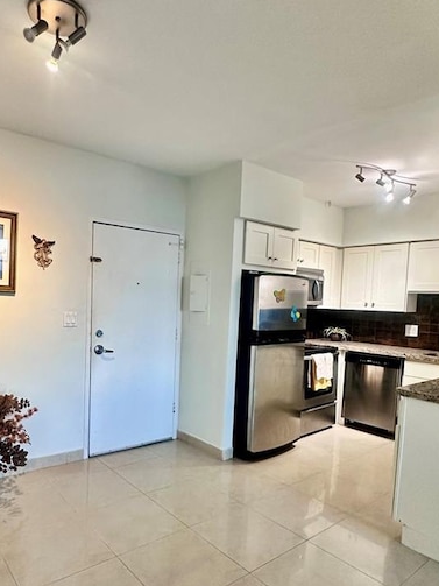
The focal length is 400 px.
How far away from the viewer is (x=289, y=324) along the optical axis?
375 cm

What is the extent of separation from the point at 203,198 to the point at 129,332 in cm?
139

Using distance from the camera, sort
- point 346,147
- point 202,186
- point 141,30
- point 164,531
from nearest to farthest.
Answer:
point 141,30 < point 164,531 < point 346,147 < point 202,186

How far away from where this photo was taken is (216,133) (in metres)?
2.89

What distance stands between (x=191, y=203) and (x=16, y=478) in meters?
2.79

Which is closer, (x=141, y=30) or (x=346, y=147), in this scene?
(x=141, y=30)

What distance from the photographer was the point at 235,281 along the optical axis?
3475 mm

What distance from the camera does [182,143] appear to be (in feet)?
10.1

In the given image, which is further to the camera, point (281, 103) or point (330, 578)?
point (281, 103)

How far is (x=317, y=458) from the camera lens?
360 cm

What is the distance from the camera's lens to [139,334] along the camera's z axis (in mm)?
3533

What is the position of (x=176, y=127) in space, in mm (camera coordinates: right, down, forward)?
(-314, -1096, 2785)

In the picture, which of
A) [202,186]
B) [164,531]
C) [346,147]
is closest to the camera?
[164,531]

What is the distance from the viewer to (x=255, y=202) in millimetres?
3529

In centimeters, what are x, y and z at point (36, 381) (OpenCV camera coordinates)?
(-144, 70, 290)

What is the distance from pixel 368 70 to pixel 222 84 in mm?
708

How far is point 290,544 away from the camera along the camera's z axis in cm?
221

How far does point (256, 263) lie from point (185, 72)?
179 cm

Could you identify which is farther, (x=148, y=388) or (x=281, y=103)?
(x=148, y=388)

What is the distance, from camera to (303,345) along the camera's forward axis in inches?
155

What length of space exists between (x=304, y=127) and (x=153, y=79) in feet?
3.58

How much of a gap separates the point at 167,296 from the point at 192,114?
1.66m

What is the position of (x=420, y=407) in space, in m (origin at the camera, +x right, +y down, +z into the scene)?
(1.12, 0.66, 2.35)
